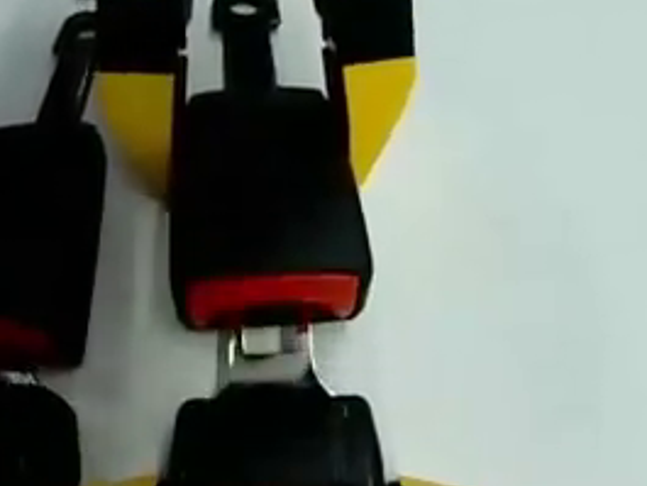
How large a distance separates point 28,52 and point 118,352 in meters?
0.149

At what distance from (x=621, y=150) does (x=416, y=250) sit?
122 mm

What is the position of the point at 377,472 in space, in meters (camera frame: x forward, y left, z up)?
(0.114, -0.014, -0.054)

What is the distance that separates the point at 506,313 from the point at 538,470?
0.172 ft

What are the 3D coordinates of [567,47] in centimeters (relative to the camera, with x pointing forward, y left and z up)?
(23.9, -13.2, 10.1)

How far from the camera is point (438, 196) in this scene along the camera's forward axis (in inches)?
7.16

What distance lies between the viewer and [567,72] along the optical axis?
228mm

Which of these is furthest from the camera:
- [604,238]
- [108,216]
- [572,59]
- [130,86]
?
[572,59]

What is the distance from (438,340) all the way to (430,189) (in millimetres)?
56

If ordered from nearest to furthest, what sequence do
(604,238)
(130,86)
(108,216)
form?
(130,86), (108,216), (604,238)

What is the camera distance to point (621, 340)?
0.164 m

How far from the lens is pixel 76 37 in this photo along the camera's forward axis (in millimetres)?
191

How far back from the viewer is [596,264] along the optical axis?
0.177 meters

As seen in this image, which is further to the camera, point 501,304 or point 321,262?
point 501,304

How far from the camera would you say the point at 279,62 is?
0.669ft

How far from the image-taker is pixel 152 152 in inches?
5.81

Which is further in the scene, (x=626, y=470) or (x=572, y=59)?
(x=572, y=59)

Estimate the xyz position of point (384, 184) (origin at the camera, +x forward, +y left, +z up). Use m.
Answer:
(0.182, -0.022, 0.020)

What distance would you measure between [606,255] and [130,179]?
0.179 m

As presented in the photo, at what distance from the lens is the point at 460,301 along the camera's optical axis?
164 millimetres

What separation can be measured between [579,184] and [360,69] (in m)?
0.112

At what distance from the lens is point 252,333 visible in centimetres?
14.1

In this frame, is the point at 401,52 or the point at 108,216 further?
the point at 108,216
